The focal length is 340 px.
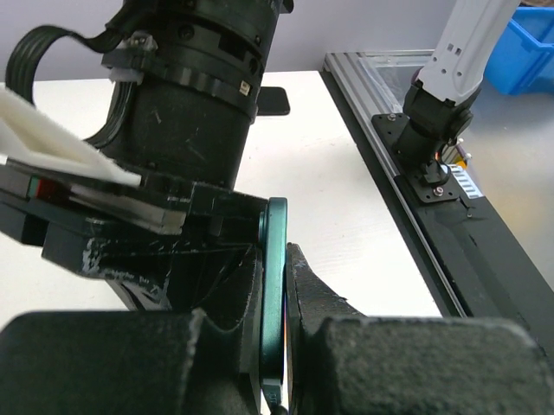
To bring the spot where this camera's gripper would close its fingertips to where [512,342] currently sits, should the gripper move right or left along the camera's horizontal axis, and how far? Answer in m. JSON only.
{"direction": "right", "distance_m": 0.024}

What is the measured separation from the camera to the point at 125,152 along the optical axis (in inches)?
4.98

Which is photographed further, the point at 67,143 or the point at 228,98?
the point at 228,98

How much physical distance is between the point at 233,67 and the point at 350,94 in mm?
564

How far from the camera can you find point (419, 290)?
430 mm

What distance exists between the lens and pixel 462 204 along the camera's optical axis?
51.5 centimetres

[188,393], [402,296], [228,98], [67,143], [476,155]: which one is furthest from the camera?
[476,155]

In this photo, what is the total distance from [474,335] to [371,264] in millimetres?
427

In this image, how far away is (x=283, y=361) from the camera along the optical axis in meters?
0.10

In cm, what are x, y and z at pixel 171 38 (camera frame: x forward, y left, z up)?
(12.4, 4.0, 6.4)

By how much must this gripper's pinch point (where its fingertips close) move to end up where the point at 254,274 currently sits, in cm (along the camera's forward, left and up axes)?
(-4.2, 0.6, -0.2)

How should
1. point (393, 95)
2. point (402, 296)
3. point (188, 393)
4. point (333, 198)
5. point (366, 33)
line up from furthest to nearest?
point (366, 33)
point (393, 95)
point (333, 198)
point (402, 296)
point (188, 393)

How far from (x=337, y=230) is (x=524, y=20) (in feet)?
2.34

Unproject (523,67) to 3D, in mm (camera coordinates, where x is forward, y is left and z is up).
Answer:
(660, -480, 287)

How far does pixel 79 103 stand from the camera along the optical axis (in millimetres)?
547

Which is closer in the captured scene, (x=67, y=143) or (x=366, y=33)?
(x=67, y=143)

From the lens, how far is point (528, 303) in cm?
43.3

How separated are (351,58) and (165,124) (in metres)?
0.70

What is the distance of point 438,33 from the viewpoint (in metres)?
0.76

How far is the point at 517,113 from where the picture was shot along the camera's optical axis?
68.0 centimetres

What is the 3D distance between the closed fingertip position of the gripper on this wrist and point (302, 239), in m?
0.30

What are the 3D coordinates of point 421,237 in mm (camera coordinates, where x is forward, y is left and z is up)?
(479, -201, -34)

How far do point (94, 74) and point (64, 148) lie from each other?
2.181 feet

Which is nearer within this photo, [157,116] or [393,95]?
[157,116]

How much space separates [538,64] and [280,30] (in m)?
0.51

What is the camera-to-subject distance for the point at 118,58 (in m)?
0.12

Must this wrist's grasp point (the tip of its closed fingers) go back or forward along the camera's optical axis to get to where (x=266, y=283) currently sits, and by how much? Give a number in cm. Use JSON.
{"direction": "back", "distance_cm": 3.8}
